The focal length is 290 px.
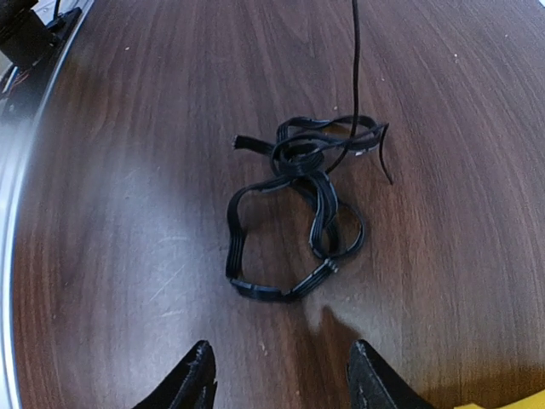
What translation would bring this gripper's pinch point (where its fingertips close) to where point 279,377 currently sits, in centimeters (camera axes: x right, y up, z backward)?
(0.0, -4.0, -4.5)

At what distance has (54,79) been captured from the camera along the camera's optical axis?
0.787 feet

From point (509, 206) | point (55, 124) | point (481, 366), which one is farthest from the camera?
point (55, 124)

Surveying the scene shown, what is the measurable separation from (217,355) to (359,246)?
101 millimetres

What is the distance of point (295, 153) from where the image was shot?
0.588ft

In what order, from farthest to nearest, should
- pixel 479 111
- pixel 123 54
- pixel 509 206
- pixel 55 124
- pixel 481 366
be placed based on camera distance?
pixel 123 54
pixel 55 124
pixel 479 111
pixel 509 206
pixel 481 366

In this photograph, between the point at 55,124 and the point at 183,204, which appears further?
the point at 55,124

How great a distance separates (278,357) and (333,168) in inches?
4.54

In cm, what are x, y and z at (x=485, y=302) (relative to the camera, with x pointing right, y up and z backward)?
(12.9, -6.2, -13.8)

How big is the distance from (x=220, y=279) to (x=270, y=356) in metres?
0.052

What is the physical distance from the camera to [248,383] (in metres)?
0.137

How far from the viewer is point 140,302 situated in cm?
15.6

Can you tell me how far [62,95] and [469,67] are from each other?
0.394 meters

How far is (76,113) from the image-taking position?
0.705 feet

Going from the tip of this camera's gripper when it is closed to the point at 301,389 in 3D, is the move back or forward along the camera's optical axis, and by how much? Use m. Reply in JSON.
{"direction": "forward", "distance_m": 0.042}

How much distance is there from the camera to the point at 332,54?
209mm

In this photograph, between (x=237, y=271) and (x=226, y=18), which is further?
(x=226, y=18)

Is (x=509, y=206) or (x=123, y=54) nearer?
(x=509, y=206)

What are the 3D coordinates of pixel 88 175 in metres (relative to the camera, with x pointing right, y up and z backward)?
(-0.144, 0.021, -0.190)

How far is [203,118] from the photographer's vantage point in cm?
19.6

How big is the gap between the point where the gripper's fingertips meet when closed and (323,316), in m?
0.060

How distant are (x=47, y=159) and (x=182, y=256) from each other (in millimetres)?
170

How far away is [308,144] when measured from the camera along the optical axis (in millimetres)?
181

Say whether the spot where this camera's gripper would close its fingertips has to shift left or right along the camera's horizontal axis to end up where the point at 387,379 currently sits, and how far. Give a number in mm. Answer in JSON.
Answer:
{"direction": "right", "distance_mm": 28}

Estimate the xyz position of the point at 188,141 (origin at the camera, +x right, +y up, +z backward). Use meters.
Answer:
(-0.061, 0.043, -0.190)

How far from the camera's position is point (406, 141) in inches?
6.99

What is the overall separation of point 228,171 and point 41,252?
0.165 meters
